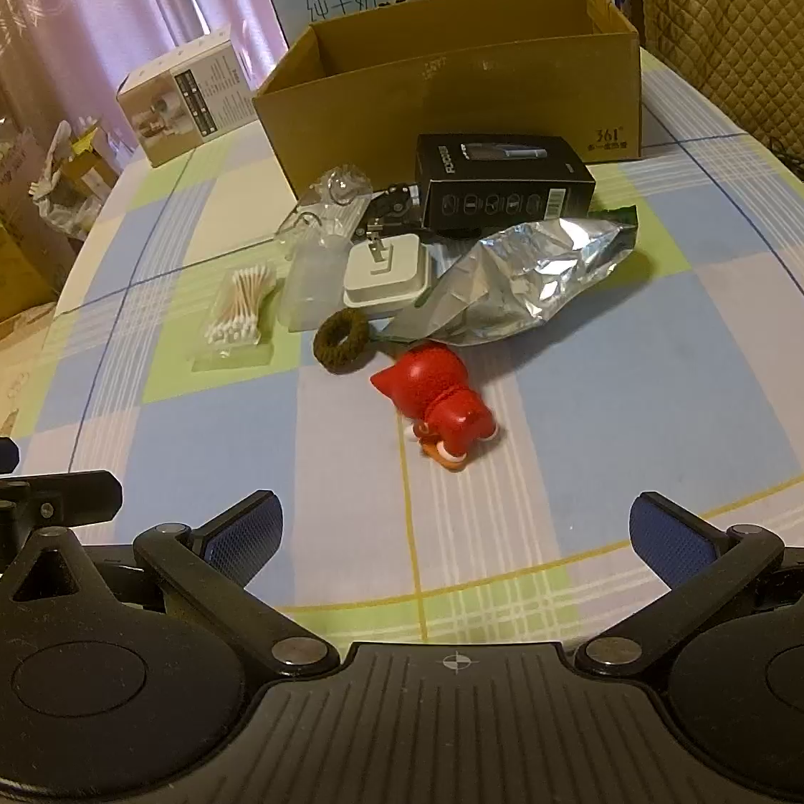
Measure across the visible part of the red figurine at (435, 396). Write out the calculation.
True size ≈ 6.3 cm
Opposite edges: (403, 355), (472, 444)
Size in pixels = √((472 − 403)² + (444 − 355)²) = 113 px
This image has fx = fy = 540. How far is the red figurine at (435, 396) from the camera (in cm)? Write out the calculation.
Distance from the camera = focal length × true size / size in pixels = 540 × 6.3 / 113 = 30.1 cm
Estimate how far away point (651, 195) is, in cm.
42.0
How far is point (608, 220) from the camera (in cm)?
33.5
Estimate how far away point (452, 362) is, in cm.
30.1
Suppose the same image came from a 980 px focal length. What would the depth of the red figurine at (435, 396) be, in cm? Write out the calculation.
Distance from the camera = focal length × true size / size in pixels = 980 × 6.3 / 113 = 54.6 cm
